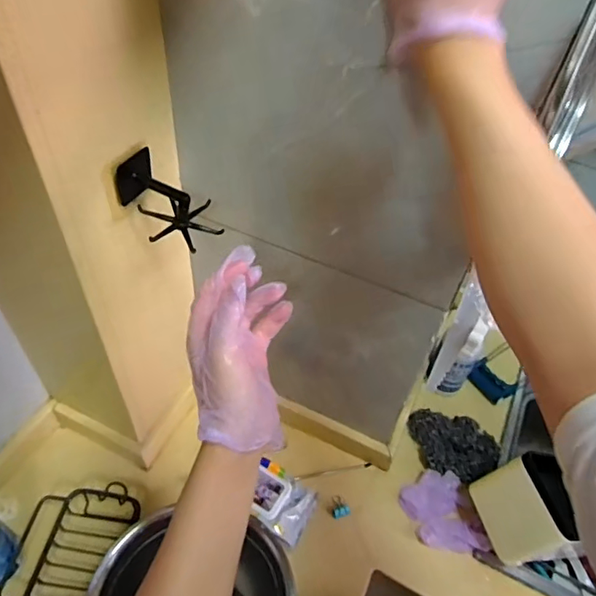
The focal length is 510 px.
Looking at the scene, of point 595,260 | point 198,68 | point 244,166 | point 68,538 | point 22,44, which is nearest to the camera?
point 595,260

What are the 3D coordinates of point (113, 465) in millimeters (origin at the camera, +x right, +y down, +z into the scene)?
(-284, 258, 782)

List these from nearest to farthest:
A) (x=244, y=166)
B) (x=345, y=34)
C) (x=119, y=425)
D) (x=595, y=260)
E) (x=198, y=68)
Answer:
(x=595, y=260), (x=345, y=34), (x=198, y=68), (x=244, y=166), (x=119, y=425)

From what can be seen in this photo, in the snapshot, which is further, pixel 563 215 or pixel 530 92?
pixel 530 92

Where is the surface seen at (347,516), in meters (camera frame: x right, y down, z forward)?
(0.072, 0.320, 0.746)

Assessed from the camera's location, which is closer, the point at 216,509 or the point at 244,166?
the point at 216,509

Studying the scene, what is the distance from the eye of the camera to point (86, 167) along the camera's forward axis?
0.454m

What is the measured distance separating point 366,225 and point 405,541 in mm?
490

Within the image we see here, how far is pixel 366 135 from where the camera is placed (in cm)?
45.0

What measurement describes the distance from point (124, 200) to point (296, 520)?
1.630 ft

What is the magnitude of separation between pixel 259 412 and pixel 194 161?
12.97 inches

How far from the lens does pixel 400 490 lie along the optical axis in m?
0.783

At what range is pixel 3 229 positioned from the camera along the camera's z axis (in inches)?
23.56

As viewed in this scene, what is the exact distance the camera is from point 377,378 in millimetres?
831

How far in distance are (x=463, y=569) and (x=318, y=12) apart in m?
0.721

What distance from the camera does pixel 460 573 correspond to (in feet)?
2.352

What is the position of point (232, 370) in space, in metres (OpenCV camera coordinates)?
(-0.045, 0.051, 0.354)

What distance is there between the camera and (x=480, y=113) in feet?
1.023

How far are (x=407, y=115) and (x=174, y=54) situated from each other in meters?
0.235

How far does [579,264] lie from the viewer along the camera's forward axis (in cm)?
30.5

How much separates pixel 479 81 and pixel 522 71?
90 millimetres

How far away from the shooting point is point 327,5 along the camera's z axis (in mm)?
400
